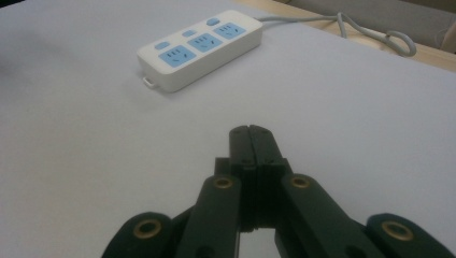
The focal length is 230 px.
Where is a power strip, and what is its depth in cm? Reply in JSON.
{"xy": [184, 56], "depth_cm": 27.5}
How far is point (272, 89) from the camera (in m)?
0.281
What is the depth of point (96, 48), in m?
0.342
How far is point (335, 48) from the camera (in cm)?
33.7
